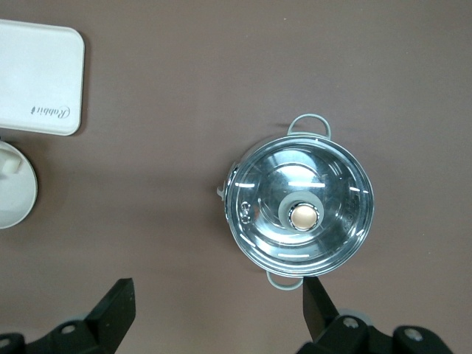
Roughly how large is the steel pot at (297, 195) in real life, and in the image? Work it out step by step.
True span ≈ 24.5 cm
Edges: (239, 246), (358, 163)
Span in the image = √((358 - 239)² + (246 - 163)²) = 145 px
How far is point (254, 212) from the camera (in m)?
0.54
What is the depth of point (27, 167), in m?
0.62
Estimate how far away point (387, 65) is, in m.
0.56
